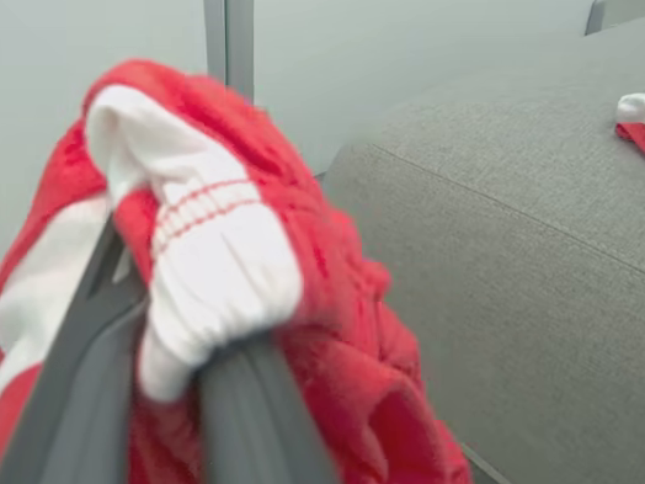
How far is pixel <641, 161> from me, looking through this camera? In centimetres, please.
50.8 cm
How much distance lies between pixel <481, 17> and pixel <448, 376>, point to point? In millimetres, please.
809 mm
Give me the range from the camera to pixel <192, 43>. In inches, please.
29.7 in
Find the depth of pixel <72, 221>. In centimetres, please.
9.8 cm
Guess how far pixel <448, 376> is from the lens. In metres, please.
0.561 m
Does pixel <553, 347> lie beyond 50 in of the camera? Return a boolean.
False
